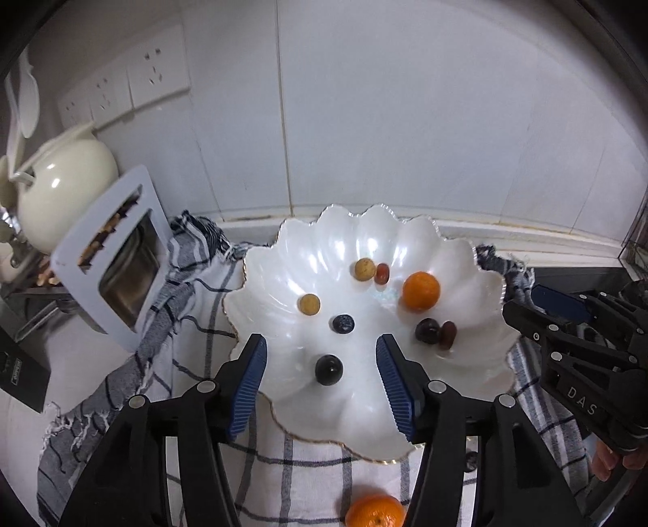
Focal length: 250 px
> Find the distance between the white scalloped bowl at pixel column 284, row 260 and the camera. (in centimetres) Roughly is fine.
28
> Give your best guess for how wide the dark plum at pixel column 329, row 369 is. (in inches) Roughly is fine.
1
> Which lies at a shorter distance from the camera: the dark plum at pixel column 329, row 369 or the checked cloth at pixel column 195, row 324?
dark plum
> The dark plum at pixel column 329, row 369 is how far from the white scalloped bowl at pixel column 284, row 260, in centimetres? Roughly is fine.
13
